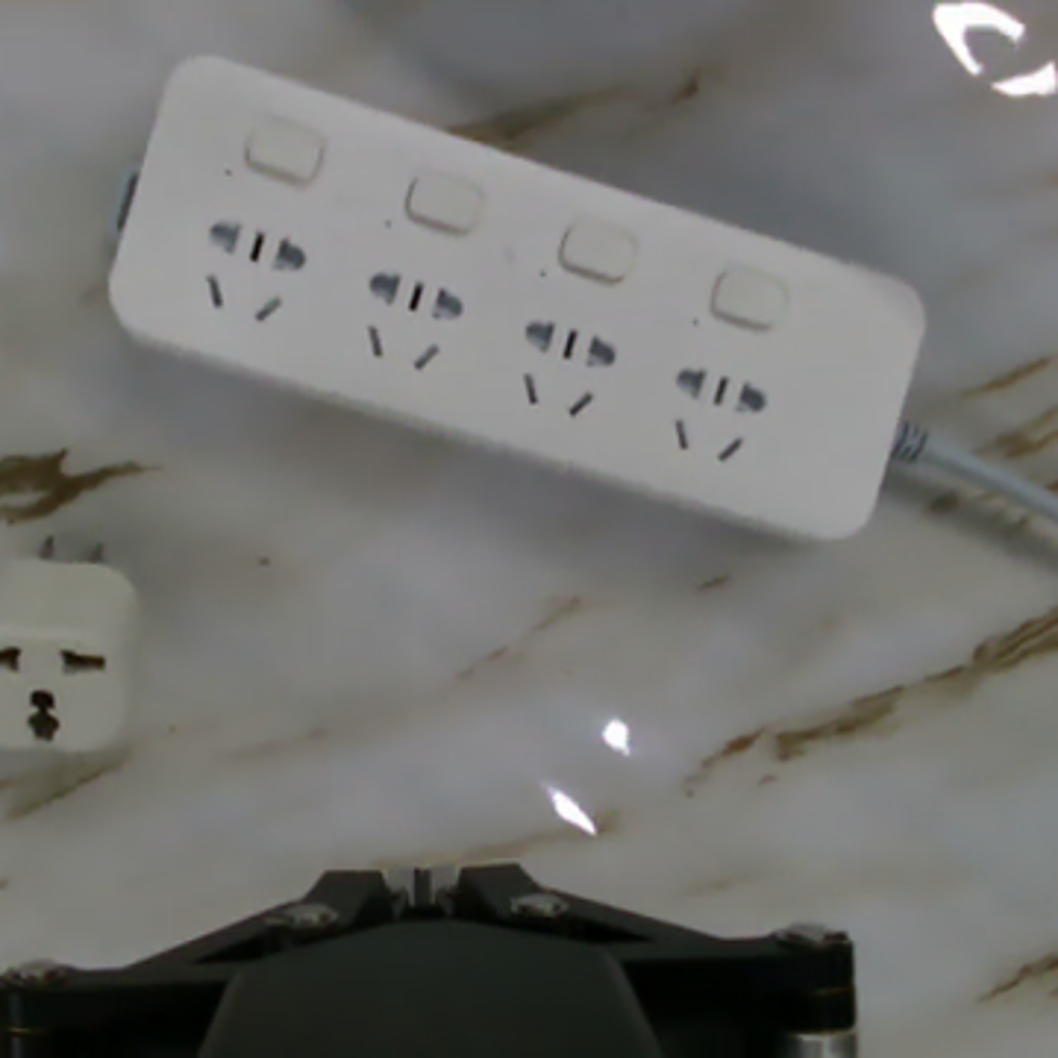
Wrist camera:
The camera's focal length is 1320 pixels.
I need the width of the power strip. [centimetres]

7 cm

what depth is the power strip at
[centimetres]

34 cm

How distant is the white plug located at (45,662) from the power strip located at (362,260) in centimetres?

13 cm

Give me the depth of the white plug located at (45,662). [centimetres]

32 cm

